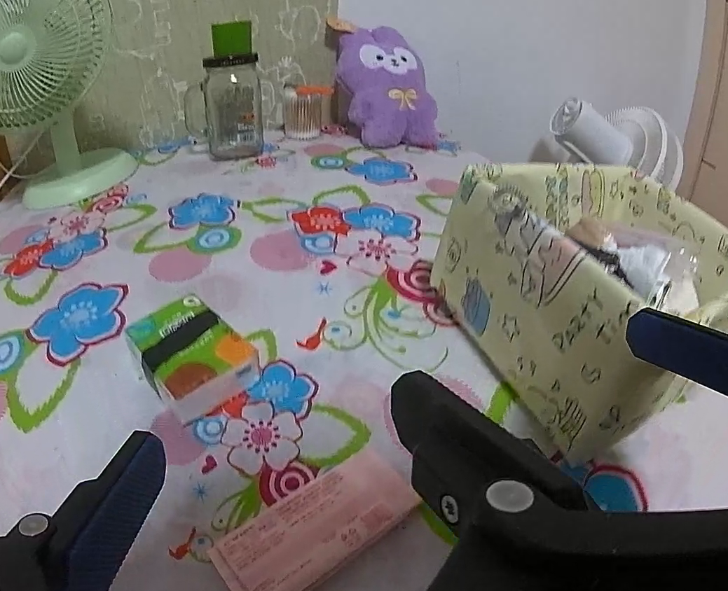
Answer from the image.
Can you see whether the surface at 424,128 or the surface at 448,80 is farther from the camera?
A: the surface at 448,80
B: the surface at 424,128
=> A
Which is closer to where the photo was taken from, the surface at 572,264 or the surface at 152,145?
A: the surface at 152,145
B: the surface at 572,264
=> B
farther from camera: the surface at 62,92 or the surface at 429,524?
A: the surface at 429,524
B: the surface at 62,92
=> B
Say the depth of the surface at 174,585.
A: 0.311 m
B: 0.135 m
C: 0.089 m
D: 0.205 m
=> B
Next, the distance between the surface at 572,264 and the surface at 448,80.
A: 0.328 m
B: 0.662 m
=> B
